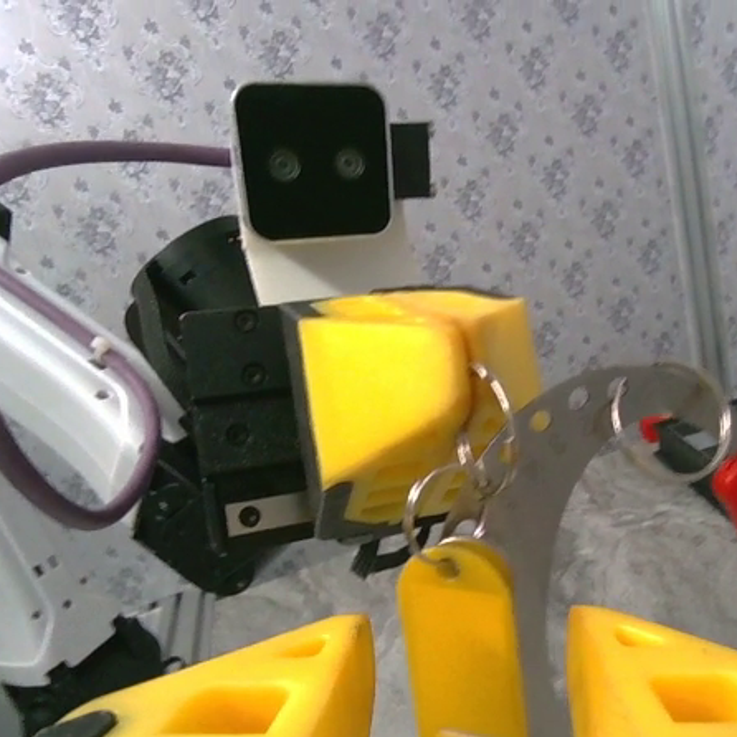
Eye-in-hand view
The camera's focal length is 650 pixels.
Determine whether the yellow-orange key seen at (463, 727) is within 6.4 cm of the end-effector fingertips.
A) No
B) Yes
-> B
